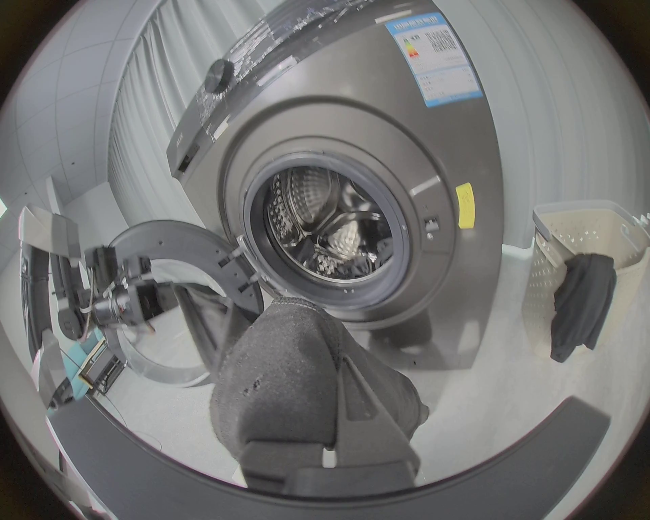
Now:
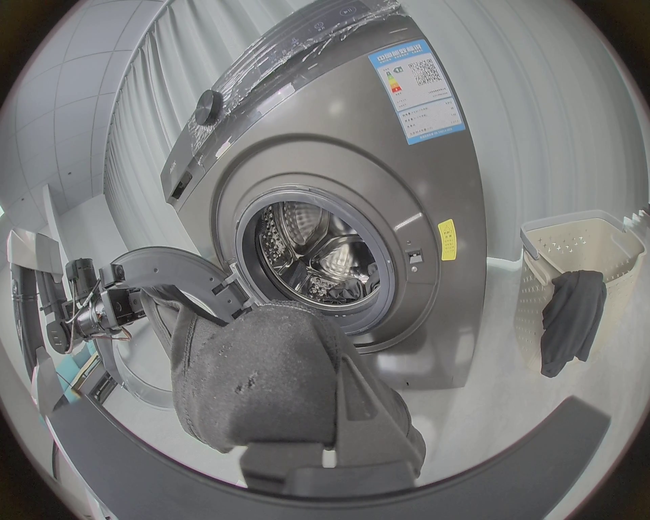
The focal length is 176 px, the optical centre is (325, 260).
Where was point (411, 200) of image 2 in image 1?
[429, 163]
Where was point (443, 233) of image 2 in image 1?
[461, 197]
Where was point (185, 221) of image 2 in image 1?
[191, 195]
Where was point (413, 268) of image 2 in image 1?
[429, 236]
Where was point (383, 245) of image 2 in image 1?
[399, 210]
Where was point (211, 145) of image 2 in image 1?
[221, 112]
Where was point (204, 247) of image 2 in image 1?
[210, 220]
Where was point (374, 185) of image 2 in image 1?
[391, 147]
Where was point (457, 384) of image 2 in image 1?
[464, 366]
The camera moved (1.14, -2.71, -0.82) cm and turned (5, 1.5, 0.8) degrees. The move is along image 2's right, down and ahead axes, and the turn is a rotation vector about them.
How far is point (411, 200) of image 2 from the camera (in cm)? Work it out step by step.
Same point in image 1: (429, 163)
Lens distortion: too large to triangulate
Depth by eye ≈ 19.3 cm
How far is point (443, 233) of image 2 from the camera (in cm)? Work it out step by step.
Same point in image 1: (461, 197)
Lens distortion: too large to triangulate
Depth by eye ≈ 19.1 cm
